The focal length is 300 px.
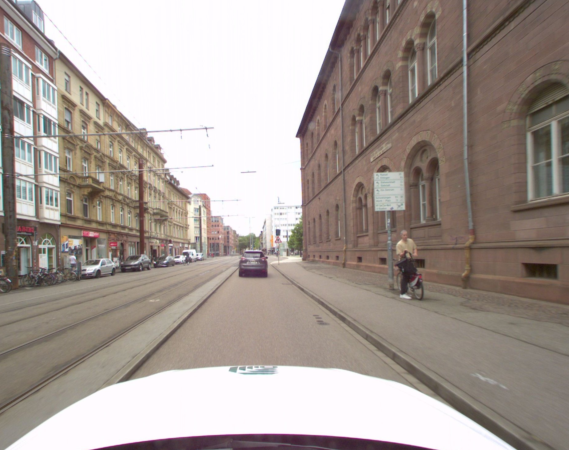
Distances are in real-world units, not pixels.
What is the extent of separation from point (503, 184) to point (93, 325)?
10.8m

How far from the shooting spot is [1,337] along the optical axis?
4341 mm

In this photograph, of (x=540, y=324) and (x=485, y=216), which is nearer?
(x=540, y=324)

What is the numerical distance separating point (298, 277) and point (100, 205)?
2577cm

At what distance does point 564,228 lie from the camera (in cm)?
748

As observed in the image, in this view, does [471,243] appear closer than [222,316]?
No

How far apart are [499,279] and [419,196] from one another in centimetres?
606

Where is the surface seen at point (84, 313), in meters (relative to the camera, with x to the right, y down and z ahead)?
(-4.72, 2.04, 6.35)

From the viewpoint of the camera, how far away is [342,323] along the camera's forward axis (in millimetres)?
6220

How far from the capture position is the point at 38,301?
8103 mm

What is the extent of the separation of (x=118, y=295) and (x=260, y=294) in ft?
15.5

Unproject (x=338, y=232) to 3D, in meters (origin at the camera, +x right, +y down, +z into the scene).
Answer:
(4.34, 0.70, 25.88)

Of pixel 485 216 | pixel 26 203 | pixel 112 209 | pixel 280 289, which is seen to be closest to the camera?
pixel 485 216

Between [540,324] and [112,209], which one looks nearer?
[540,324]

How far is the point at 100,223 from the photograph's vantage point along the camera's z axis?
1182 inches

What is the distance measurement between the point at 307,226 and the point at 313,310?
31.9 meters

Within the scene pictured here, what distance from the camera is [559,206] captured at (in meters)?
7.62

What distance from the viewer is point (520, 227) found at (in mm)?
8580

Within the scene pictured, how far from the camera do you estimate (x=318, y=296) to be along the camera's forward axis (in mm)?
9357

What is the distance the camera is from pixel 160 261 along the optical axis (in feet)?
118

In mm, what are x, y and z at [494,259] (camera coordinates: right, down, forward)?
(5843, 1005, 9176)

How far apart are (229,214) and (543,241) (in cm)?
2889

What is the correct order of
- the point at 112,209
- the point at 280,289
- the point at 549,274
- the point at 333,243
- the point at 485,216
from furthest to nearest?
the point at 112,209
the point at 333,243
the point at 280,289
the point at 485,216
the point at 549,274
